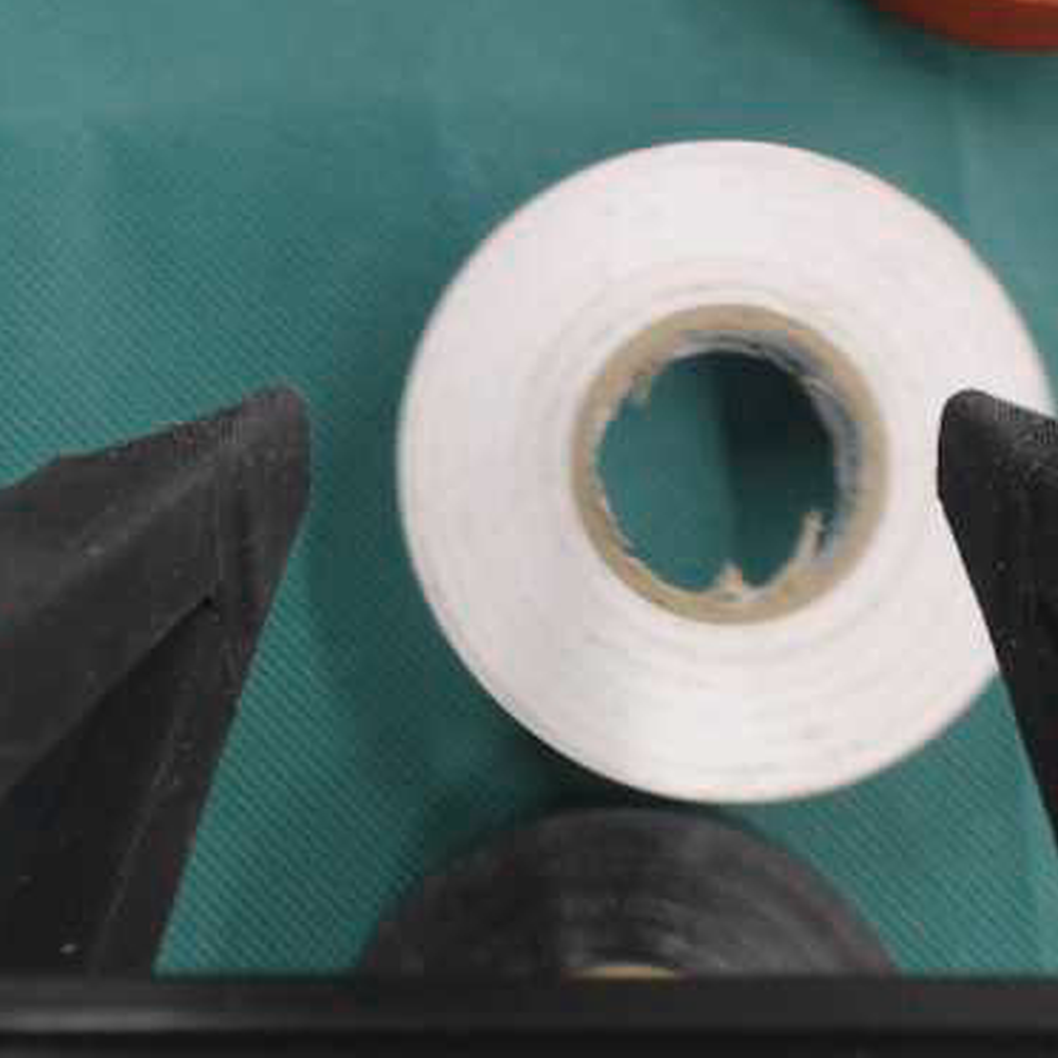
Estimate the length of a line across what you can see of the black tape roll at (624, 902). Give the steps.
Real size: about 4.8 cm
Opposite edges: (405, 894), (837, 894)
Size in pixels = 837 - 405 = 432 px
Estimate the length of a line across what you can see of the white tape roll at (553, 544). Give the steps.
Real size: about 7.6 cm
Opposite edges: (642, 789), (782, 147)
Size in pixels = sqrt((782 - 642)^2 + (789 - 147)^2) = 657 px
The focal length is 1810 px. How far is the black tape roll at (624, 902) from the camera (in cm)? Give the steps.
Distance = focal length * real size / size in pixels = 1810 * 4.8 / 432 = 20.1 cm
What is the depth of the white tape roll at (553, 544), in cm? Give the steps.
Distance = focal length * real size / size in pixels = 1810 * 7.6 / 657 = 20.9 cm
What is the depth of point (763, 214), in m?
0.212
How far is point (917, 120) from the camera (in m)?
0.233
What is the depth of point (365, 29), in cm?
23.4
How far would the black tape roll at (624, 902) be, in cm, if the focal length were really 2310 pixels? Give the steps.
Distance = focal length * real size / size in pixels = 2310 * 4.8 / 432 = 25.7 cm
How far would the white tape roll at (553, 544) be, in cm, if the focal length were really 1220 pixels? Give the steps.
Distance = focal length * real size / size in pixels = 1220 * 7.6 / 657 = 14.1 cm
